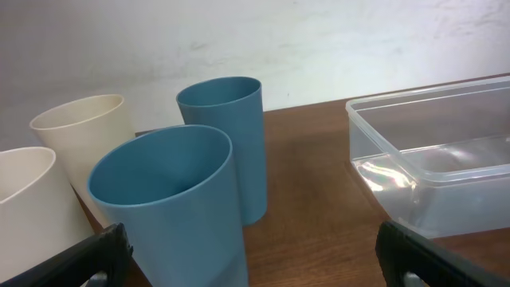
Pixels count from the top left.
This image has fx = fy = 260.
Query: Please state where the blue cup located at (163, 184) is relative to the camera as three numbers (x, y, z) in millimeters, using axes x right, y down, z forward.
Result: -82, 36, 229
